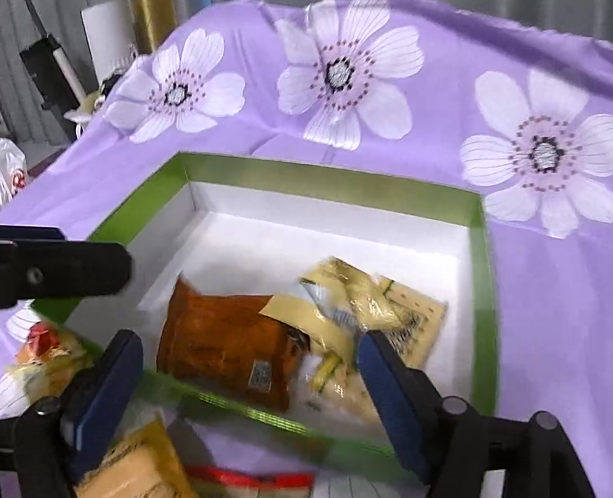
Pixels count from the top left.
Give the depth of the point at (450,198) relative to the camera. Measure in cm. about 25 cm
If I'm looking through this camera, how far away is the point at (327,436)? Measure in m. about 0.12 m
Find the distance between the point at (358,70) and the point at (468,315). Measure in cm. about 35 cm
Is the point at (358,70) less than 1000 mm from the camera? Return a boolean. true
